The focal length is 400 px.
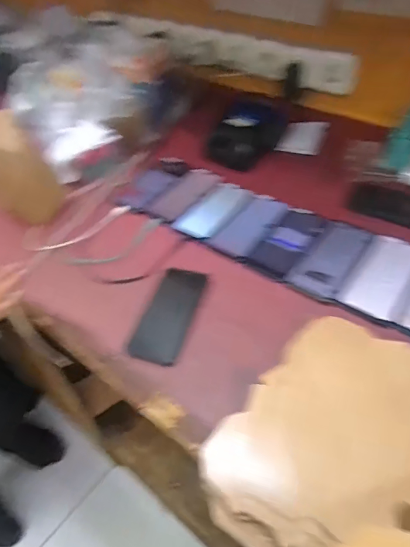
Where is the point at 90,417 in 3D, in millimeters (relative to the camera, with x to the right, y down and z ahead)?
(-286, 360, 989)

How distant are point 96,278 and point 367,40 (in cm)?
70.8

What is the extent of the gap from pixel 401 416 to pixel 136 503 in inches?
39.87

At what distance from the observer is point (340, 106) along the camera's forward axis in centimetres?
87.6

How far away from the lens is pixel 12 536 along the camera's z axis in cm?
109.8

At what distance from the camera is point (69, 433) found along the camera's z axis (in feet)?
4.049

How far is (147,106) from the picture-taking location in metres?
0.878

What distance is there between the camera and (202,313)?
0.574 metres

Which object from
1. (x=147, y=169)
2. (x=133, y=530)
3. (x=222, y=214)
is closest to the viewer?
(x=222, y=214)

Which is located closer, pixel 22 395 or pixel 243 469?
pixel 243 469

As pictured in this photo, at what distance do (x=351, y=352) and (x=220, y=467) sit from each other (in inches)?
7.94

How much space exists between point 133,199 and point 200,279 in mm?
265

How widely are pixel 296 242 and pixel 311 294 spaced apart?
106 mm

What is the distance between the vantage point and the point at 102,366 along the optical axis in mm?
544

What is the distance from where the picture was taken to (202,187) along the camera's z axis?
77.5 cm

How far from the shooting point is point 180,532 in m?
1.142

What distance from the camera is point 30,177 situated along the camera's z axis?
704mm

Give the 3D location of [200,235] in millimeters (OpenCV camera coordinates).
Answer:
(-8, -67, 690)

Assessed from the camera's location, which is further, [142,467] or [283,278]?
[142,467]

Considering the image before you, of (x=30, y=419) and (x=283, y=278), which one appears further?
(x=30, y=419)

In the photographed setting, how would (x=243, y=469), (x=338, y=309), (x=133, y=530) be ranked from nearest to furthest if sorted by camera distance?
(x=243, y=469)
(x=338, y=309)
(x=133, y=530)

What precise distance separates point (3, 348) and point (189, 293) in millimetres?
800

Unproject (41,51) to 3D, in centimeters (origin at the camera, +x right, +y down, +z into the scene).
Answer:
(-45.0, -61.1, 109.3)
